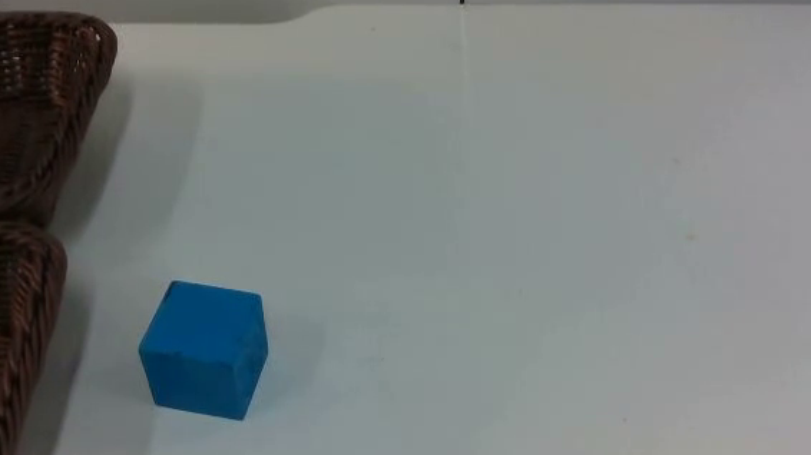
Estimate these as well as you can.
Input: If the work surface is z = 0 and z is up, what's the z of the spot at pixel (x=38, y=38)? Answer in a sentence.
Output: Measured up from the work surface, the spot at pixel (x=38, y=38) is at 6.1 cm.
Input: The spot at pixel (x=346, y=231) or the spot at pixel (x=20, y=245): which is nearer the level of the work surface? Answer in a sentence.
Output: Of the spot at pixel (x=346, y=231) and the spot at pixel (x=20, y=245), the spot at pixel (x=346, y=231) is lower.
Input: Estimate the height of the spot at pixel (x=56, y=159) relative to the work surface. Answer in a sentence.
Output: Relative to the work surface, the height of the spot at pixel (x=56, y=159) is 6.6 cm.
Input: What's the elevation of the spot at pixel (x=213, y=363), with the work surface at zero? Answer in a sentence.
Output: Relative to the work surface, the height of the spot at pixel (x=213, y=363) is 4.7 cm.
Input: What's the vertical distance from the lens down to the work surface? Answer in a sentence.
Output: The camera is 38.8 cm above the work surface.
